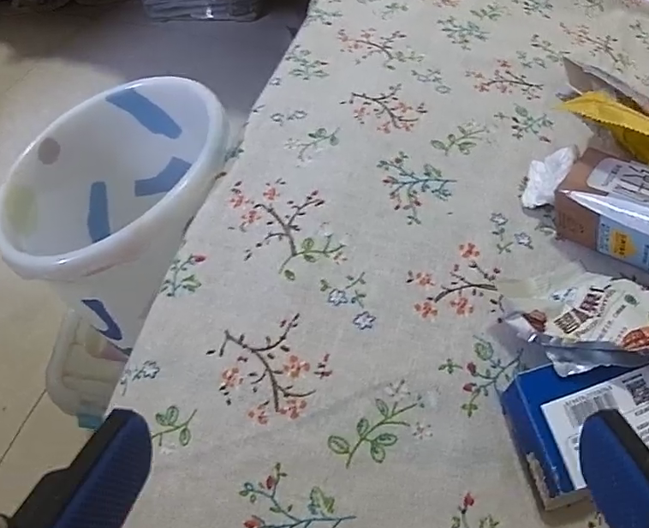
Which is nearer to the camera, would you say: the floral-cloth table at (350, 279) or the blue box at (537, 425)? The blue box
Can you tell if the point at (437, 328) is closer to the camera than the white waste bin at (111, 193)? Yes
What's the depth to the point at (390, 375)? Approx. 23.1 centimeters
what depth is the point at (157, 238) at Approx. 29.3 centimeters
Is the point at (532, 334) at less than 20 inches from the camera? Yes
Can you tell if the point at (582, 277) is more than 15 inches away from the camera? No
